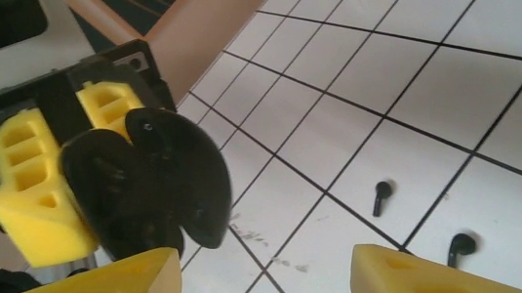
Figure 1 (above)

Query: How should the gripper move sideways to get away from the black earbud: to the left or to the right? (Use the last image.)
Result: Left.
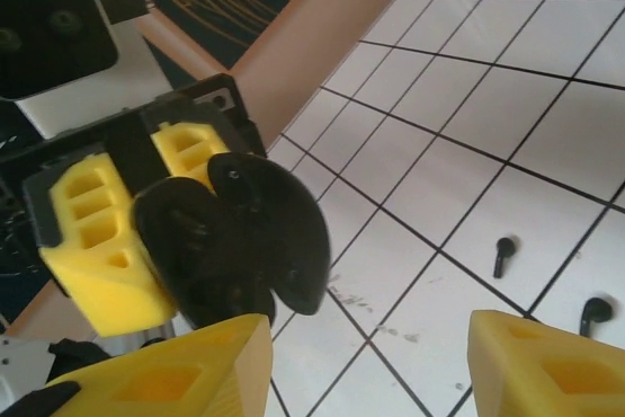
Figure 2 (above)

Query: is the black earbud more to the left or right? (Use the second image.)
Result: Right.
